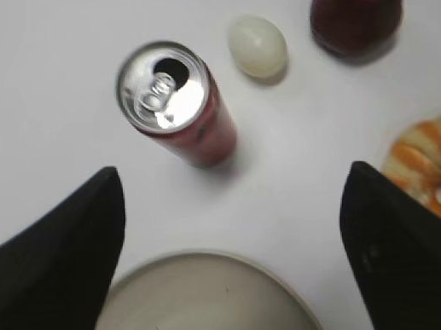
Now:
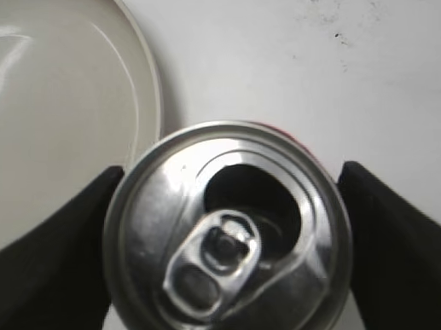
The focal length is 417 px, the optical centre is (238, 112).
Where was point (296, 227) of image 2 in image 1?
moved
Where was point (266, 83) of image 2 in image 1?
out of view
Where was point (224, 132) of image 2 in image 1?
moved
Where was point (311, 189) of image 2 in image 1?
moved
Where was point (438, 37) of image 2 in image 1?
out of view
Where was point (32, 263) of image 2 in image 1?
on the gripper
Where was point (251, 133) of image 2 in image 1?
moved
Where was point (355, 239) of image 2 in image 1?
on the gripper
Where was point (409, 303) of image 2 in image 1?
on the gripper
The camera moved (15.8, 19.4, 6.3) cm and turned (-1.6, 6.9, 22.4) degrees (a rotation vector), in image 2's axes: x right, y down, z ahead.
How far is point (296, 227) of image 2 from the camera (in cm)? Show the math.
In image 1: it moved, so can't triangulate
Estimated depth ≈ 8.9 cm
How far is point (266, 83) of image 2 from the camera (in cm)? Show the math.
In image 1: out of view, so can't triangulate
Estimated depth ≈ 23.6 cm
